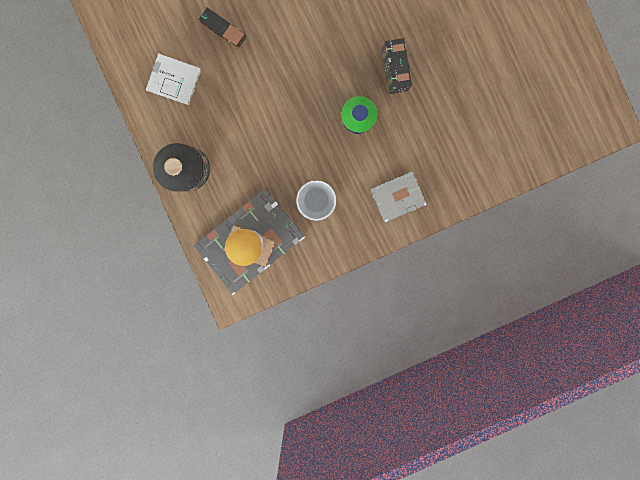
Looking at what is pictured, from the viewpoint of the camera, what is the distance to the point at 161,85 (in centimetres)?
303.8

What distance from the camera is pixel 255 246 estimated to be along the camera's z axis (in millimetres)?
2773

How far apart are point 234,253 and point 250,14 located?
0.549 meters

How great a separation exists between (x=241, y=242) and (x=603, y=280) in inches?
49.00

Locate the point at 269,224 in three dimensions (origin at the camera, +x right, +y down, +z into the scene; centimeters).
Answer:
(-9.8, -3.0, 304.8)

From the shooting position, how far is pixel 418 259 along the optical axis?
370.6 cm

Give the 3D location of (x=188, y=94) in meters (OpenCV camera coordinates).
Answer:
(-0.255, -0.282, 3.038)

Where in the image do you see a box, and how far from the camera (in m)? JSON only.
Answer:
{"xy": [398, 196], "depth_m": 3.046}

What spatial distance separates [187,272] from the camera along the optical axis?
3707mm

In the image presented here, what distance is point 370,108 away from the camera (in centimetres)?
292.9

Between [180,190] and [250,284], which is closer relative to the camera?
[180,190]

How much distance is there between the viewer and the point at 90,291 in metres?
3.709

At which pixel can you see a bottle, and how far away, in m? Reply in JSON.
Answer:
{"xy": [181, 167], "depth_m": 2.764}

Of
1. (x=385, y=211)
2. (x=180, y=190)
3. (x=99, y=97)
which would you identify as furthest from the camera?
(x=99, y=97)

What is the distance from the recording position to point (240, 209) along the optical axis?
3047mm

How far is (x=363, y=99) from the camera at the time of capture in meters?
2.938

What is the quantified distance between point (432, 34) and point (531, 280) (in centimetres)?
86.1

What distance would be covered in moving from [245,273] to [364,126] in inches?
14.88

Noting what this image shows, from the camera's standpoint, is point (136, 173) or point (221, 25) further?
point (136, 173)
